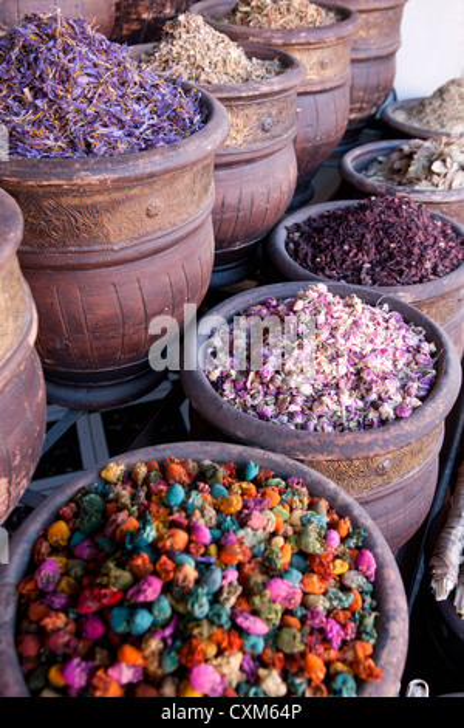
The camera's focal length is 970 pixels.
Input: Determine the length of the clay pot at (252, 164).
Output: 0.36 m
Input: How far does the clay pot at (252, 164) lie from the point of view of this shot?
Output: 1.48 m
